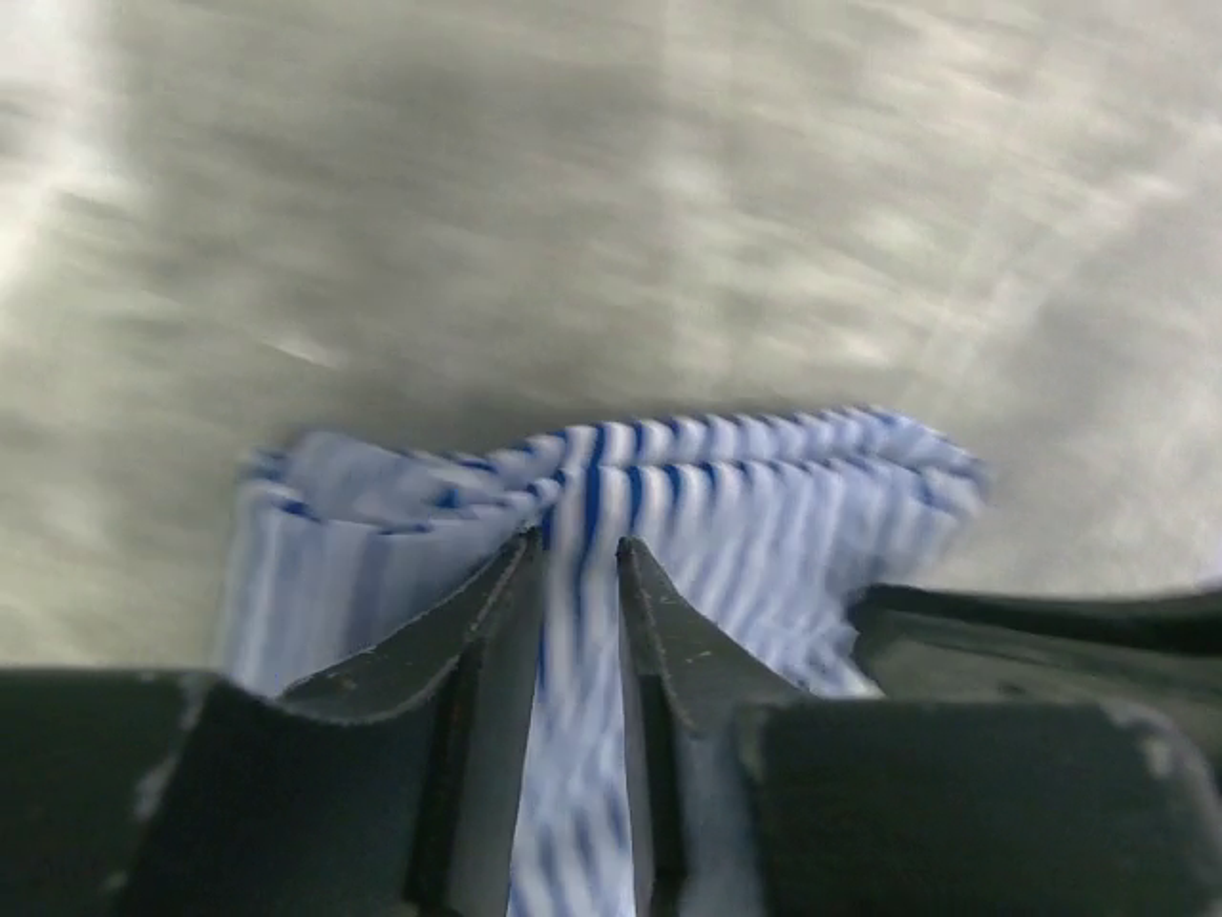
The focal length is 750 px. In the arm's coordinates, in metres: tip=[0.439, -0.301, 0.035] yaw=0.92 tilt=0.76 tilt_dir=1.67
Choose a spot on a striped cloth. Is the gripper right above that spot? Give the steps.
Striped cloth: at (770, 516)
Going straight down, the gripper lands at: (552, 532)
Offset right in the picture ≈ 0.062 m
Offset up in the picture ≈ -0.013 m (measured in the arm's xy plane; from this camera angle, the point appears above the landing spot)
Picture right, in the arm's axes = (cos(yaw), sin(yaw)) = (cos(0.92), sin(0.92)) = (0.606, 0.796)
Picture up, in the arm's axes = (-sin(yaw), cos(yaw)) = (-0.796, 0.606)
Move = offset right · picture right + offset up · picture up = 0.062 · (0.606, 0.796) + (-0.013) · (-0.796, 0.606) = (0.048, 0.041) m
Target = tip + move = (0.439, -0.301) + (0.048, 0.041) = (0.487, -0.260) m
Length of the move = √(0.048² + 0.041²) = 0.063 m
Lined up (within 0.02 m)? 0.063 ≥ 0.02, so no
